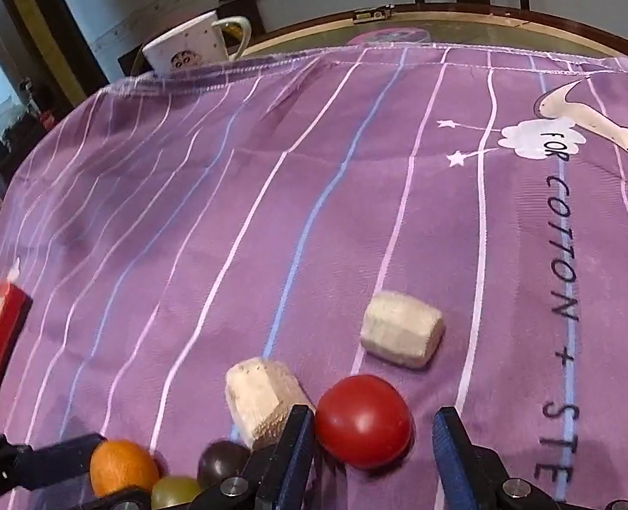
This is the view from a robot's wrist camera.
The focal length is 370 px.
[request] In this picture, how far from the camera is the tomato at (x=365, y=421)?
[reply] approximately 10.7cm
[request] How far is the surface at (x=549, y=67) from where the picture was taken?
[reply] approximately 27.8cm
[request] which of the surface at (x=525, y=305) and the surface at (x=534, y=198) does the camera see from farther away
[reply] the surface at (x=534, y=198)
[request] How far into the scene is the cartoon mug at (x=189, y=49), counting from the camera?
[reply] approximately 39.4cm
